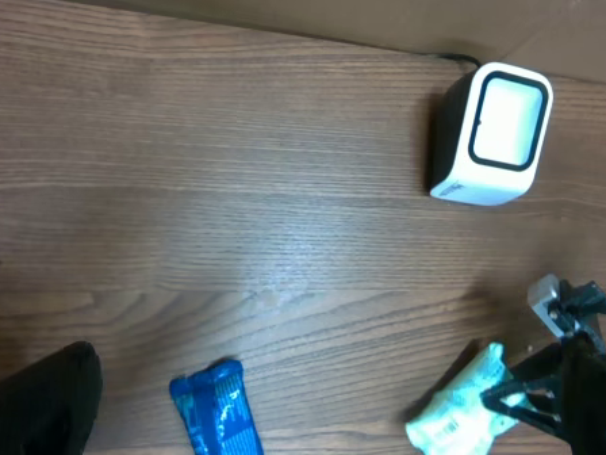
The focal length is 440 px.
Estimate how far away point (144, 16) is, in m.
0.407
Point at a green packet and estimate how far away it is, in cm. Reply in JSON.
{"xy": [456, 427], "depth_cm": 39.5}
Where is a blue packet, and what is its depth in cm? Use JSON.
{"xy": [207, 394], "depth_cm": 35.6}
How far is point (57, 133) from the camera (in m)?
0.371
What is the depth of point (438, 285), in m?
0.448
